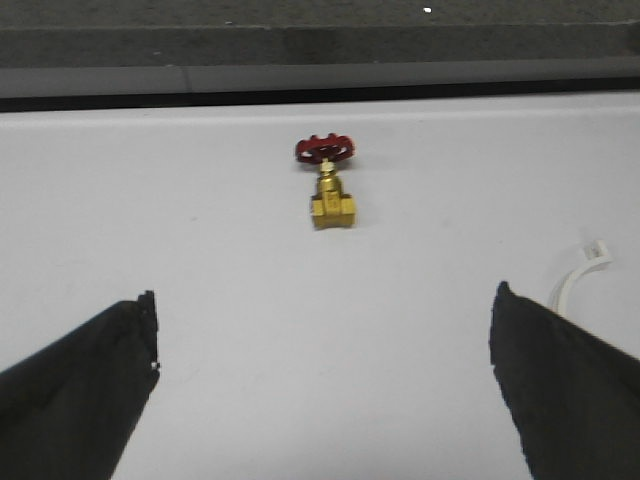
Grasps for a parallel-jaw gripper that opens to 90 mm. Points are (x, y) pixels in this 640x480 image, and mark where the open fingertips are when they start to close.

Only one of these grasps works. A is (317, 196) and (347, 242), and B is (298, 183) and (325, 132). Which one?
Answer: B

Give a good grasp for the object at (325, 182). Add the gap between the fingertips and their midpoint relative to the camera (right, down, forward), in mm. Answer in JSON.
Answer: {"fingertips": [[286, 166], [363, 160]], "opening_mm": 67, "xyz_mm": [4, -46, 418]}

